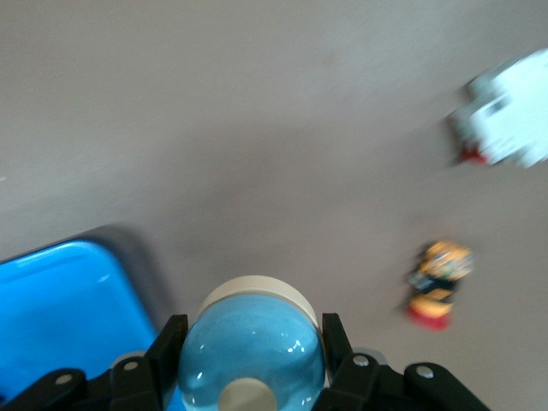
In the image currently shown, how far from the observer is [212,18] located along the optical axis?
0.882 ft

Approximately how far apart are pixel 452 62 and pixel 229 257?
0.859ft

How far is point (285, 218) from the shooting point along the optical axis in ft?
1.030

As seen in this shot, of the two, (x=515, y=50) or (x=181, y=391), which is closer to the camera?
(x=181, y=391)

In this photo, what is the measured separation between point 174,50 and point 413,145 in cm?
22.2

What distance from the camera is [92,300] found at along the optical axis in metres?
0.342

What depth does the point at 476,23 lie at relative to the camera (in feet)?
0.861

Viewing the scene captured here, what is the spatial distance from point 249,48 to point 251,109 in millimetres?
49

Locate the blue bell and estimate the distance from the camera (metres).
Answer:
(253, 347), 0.121 metres

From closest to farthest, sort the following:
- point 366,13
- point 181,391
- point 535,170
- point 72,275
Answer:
point 181,391
point 366,13
point 535,170
point 72,275

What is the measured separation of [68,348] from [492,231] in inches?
17.88

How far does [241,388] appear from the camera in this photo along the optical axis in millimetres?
114

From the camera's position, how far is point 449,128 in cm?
28.5

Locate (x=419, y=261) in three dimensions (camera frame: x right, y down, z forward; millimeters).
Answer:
(140, 53, 320)

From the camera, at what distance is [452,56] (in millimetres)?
269

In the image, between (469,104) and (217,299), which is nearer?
(217,299)

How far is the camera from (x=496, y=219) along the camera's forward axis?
0.306m

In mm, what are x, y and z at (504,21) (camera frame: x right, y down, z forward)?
(182, -147, 261)
